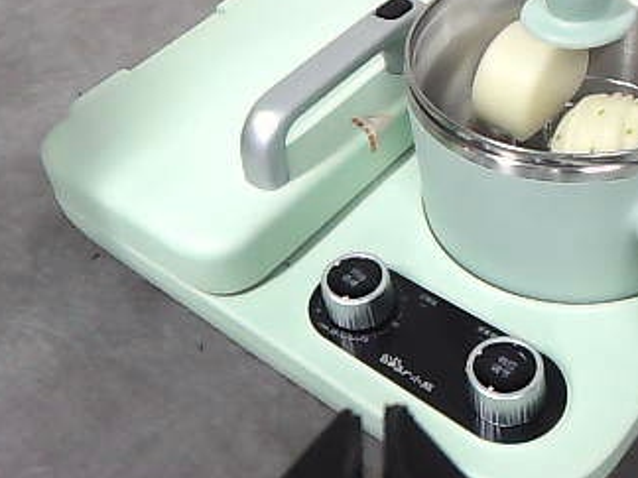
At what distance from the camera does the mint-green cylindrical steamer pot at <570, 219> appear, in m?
0.364

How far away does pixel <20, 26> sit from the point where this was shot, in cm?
77.0

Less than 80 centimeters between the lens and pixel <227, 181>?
Yes.

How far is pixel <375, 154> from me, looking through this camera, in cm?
47.3

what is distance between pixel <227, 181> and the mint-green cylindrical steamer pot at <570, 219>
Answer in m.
0.177

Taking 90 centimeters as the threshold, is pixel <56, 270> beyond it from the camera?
No.

